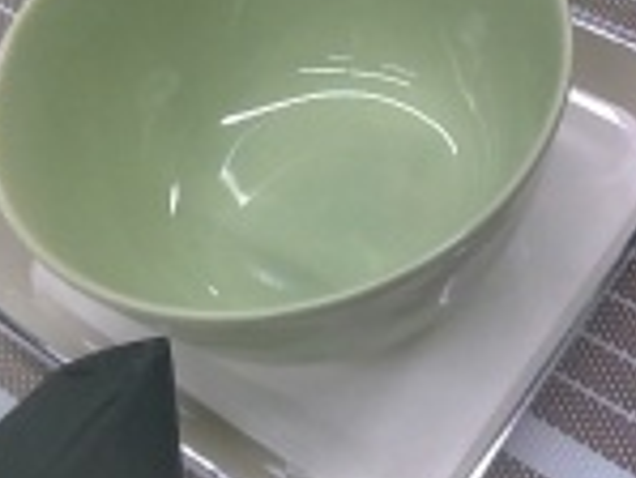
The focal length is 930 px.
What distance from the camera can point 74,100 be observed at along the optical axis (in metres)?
0.22

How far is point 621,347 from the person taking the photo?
217mm

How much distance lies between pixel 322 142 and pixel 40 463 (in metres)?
0.18

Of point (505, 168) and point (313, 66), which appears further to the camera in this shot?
point (313, 66)

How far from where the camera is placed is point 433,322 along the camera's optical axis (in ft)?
0.75

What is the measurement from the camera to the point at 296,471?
0.21 metres

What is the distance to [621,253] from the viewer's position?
211 mm

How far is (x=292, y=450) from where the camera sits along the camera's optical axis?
21.9 cm

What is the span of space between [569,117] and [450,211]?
1.79 inches

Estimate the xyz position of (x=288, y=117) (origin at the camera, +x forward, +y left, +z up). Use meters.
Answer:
(0.257, 0.007, 0.032)

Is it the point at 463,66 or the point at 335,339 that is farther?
the point at 463,66

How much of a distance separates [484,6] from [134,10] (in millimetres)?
83

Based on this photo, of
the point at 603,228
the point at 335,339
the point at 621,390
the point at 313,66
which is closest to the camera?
the point at 335,339

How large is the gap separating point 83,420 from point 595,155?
0.19m

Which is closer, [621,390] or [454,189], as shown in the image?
[621,390]

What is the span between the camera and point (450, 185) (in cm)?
24.3

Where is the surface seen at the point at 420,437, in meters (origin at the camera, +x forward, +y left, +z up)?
(0.214, -0.024, -0.047)

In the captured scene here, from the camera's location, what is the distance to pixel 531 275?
0.754ft

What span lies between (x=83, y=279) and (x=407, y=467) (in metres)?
0.08

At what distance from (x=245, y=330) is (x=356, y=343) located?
0.099ft

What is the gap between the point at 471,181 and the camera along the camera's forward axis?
23.9 cm

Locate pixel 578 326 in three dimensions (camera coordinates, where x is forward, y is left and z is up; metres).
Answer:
(0.203, -0.059, -0.020)

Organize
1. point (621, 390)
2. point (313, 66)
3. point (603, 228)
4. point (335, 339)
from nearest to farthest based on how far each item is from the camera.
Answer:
point (335, 339) < point (621, 390) < point (603, 228) < point (313, 66)
